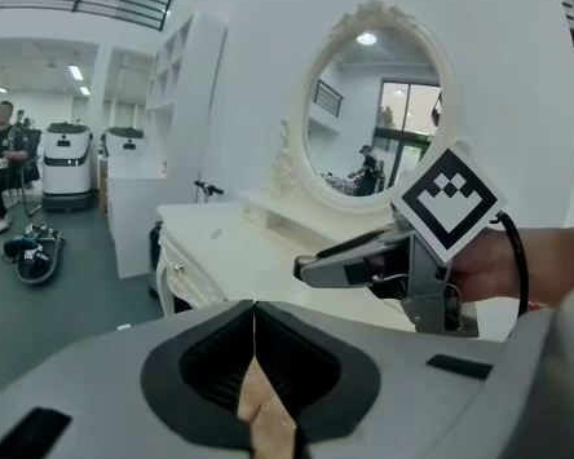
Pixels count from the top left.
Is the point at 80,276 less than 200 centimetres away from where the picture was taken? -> yes
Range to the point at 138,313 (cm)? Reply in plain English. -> The camera sees the point at 138,313 at a depth of 96 centimetres.
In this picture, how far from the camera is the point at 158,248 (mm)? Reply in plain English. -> Along the camera's viewing axis, the point at 158,248 is 895 millimetres out.
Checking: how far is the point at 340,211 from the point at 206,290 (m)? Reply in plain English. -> Between the point at 340,211 and the point at 206,290, the distance is 0.46 metres.
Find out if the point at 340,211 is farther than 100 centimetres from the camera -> no
